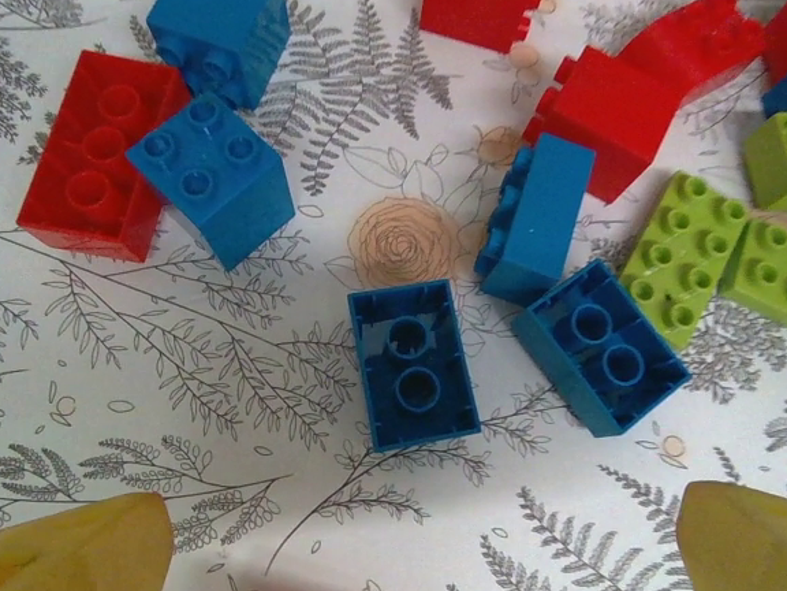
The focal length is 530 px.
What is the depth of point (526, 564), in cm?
16.8
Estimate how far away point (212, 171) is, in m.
0.151
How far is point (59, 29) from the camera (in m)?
0.200
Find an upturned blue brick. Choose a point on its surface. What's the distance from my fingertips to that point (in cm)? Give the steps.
Where the fingertips would meet: at (423, 514), depth ≈ 9.4 cm
Upturned blue brick: at (411, 363), depth ≈ 16.3 cm
Forward = object depth - fingertip depth = 16.3 - 9.4 = 6.9 cm
Right of the fingertips ≈ -0.2 cm
Down from the fingertips ≈ -2.1 cm
Straight-line distance = sqrt(forward^2 + right^2 + down^2) = sqrt(6.9^2 + (-0.2)^2 + (-2.1)^2) = 7.2 cm
